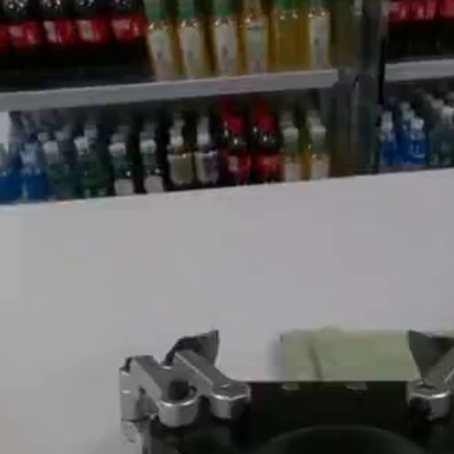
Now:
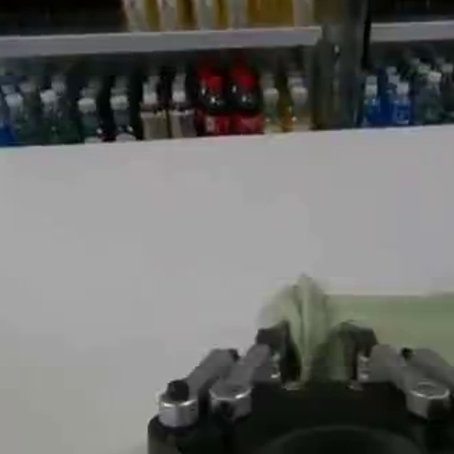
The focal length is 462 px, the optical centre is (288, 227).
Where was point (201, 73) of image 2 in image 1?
[223, 116]
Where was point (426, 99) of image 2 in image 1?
[441, 133]
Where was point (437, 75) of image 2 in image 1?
[451, 110]
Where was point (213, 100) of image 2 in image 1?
[236, 141]
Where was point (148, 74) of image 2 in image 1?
[172, 119]
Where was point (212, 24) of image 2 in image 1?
[234, 71]
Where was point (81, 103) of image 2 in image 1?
[112, 148]
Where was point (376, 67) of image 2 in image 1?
[391, 104]
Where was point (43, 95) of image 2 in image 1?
[77, 141]
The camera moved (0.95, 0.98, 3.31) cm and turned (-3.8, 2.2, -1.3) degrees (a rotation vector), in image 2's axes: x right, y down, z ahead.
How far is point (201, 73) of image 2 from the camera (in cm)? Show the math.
Same point in image 1: (223, 116)
Lens distortion: small
Without the rotation = (223, 116) rotated by (3.8, -2.2, 1.3) degrees = (206, 81)
Parallax in y = 81 - 73 = 8 px, too small to triangulate
Depth by eye ~ 114.5 cm
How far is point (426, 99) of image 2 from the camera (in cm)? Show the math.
Same point in image 1: (441, 133)
Lens distortion: small
Without the rotation = (441, 133) rotated by (3.8, -2.2, 1.3) degrees = (426, 105)
Parallax in y = 105 - 99 = 6 px, too small to triangulate
Depth by eye ~ 118.0 cm
